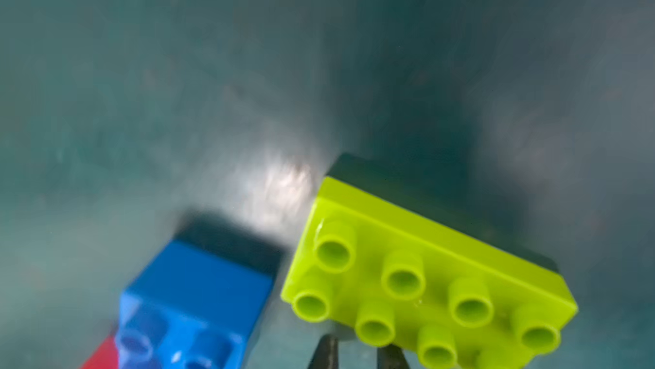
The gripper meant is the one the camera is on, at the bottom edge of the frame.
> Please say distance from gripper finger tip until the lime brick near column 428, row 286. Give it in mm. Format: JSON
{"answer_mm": 39}
